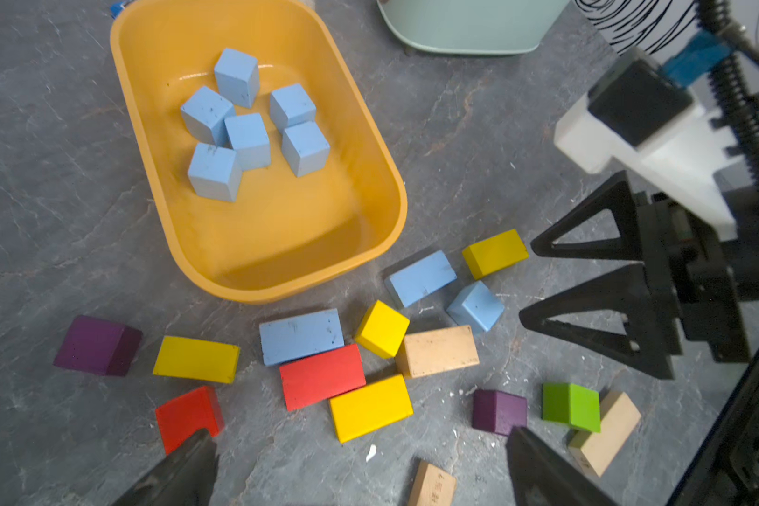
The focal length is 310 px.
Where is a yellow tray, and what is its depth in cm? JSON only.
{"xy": [256, 248], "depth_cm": 26.0}
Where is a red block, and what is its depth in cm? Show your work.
Location: (324, 375)
Edge pixels: (283, 389), (361, 364)
Span in the image = √((361 - 283)² + (389 - 364)²) = 82 px
Real span ≈ 5.8 cm
Depth = focal length · real span / span in the image = 310 · 5.8 / 82 = 21.9 cm
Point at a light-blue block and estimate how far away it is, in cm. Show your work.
Location: (296, 338)
Edge pixels: (261, 345), (341, 328)
Span in the image = √((341 - 261)² + (345 - 328)²) = 82 px
Real span ≈ 5.9 cm
Depth = focal length · real span / span in the image = 310 · 5.9 / 82 = 22.3 cm
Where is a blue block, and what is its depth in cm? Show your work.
Location: (430, 273)
Edge pixels: (412, 264), (428, 294)
Span in the image = √((428 - 412)² + (294 - 264)²) = 34 px
Real span ≈ 2.8 cm
Depth = focal length · real span / span in the image = 310 · 2.8 / 34 = 25.5 cm
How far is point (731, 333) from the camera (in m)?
0.15
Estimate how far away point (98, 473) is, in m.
0.20
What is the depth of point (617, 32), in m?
0.55
